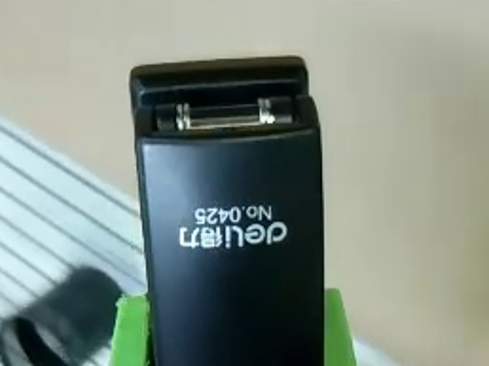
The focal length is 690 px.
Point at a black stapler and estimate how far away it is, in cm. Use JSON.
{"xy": [228, 325], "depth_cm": 10.4}
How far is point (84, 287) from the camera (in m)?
0.597
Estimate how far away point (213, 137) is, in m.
0.100
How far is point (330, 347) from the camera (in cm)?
11.9
